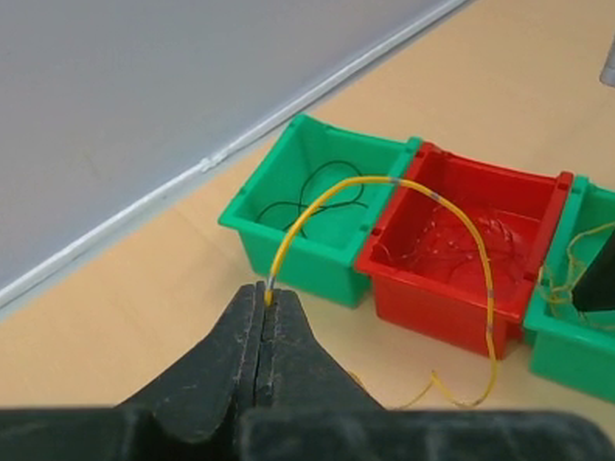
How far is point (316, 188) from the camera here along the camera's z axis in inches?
23.03

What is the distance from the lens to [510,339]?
0.44 metres

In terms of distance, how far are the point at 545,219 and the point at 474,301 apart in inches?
3.49

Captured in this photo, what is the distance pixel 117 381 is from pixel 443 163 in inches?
12.96

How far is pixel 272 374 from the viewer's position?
90 mm

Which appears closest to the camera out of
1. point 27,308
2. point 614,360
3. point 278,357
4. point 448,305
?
point 278,357

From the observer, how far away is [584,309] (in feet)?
1.31

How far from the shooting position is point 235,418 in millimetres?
72

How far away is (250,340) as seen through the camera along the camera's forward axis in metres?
0.10

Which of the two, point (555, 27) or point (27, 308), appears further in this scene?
point (555, 27)

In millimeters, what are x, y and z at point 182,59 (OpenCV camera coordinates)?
(-120, -163, 577)

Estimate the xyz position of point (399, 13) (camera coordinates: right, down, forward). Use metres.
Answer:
(0.113, -0.266, 0.746)

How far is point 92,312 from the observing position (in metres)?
0.54

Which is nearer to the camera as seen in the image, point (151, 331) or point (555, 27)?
point (151, 331)

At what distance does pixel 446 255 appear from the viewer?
51.8cm

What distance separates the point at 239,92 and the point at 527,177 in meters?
0.31

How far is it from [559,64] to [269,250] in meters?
0.40

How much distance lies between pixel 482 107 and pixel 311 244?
295 millimetres

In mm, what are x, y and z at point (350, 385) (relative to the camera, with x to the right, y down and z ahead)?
(6, 22, 86)

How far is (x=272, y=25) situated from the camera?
627 mm

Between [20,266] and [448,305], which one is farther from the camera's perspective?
[20,266]

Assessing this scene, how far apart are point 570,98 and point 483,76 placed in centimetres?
9.5

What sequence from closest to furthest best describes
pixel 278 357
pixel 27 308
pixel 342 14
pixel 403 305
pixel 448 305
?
pixel 278 357
pixel 448 305
pixel 403 305
pixel 27 308
pixel 342 14
